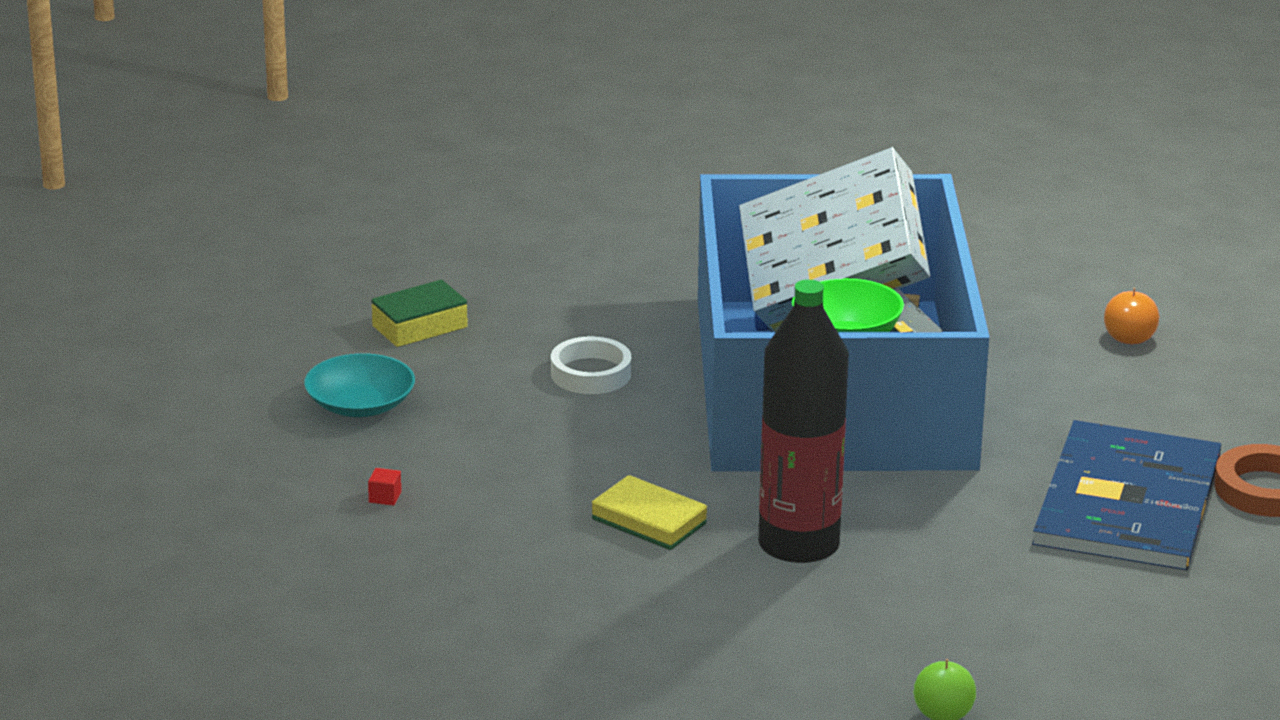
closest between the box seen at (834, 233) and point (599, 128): The box seen at (834, 233)
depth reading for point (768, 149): 4.38 m
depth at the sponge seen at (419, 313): 3.90 m
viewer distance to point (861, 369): 3.61 m
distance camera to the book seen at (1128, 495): 3.60 m
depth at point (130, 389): 3.81 m
